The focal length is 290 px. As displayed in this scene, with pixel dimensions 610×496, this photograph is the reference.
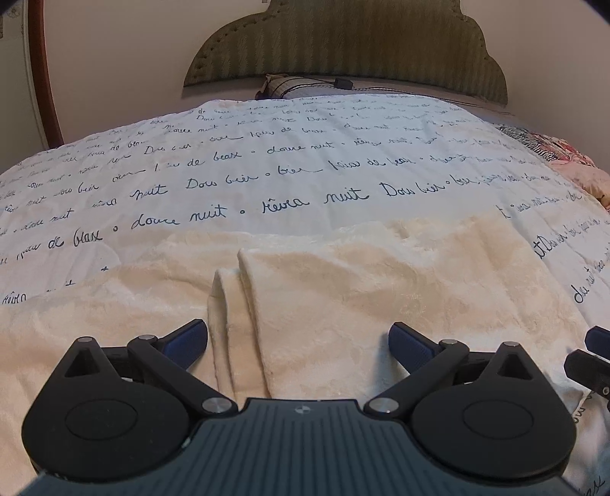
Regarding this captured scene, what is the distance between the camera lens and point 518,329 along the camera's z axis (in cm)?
15.4

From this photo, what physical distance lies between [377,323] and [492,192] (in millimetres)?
277

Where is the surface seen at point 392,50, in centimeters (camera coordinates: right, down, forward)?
(49.0, -110.4, 116.1)

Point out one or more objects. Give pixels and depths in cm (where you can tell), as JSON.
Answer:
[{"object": "patterned pink blanket", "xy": [564, 165]}, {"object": "white quilt", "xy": [267, 168], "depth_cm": 31.4}, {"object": "small pillow", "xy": [290, 86], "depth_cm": 95.8}]

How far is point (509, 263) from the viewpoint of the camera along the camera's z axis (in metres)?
0.190

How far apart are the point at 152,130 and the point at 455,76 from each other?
5.799ft

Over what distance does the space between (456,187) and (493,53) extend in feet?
6.492

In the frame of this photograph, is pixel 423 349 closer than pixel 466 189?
Yes

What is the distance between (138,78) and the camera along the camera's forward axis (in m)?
0.981

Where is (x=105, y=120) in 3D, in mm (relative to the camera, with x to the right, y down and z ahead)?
(-968, -684, 1053)

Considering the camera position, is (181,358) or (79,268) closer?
(181,358)

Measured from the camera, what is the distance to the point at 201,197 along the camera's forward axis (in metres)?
0.267

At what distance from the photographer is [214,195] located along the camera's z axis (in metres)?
0.270

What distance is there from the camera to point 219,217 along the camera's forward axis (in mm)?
242

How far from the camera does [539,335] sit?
0.147 m

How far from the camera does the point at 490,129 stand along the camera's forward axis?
1.779ft

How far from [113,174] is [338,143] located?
0.314 m

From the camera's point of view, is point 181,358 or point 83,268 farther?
point 83,268
